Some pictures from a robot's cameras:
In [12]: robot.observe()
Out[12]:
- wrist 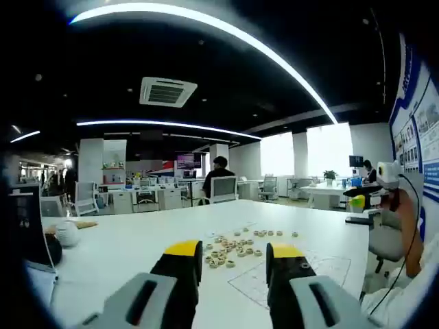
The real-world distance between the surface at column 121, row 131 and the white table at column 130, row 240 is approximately 506 centimeters.
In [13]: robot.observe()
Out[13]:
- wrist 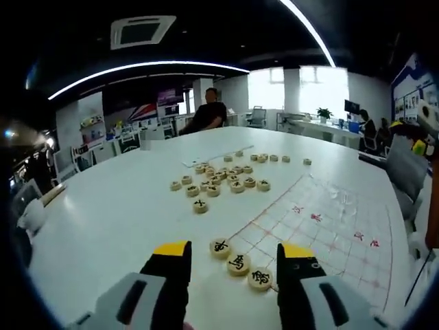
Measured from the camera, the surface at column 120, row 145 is 365 centimeters away.
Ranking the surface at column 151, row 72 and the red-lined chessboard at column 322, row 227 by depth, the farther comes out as the surface at column 151, row 72.
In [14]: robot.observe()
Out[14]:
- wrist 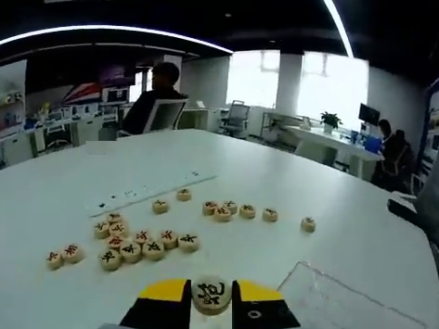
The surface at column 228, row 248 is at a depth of 23 centimeters.
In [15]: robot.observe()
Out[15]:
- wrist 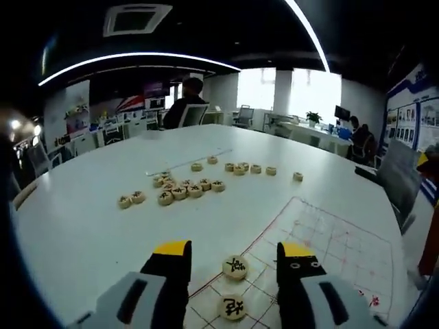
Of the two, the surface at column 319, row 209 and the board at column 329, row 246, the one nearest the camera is the board at column 329, row 246.
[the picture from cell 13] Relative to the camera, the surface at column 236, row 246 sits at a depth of 17 centimeters.
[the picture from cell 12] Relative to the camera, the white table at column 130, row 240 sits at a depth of 47 centimeters.
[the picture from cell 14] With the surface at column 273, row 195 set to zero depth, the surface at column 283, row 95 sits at 414 centimeters.
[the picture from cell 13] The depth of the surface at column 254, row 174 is 35 centimeters.
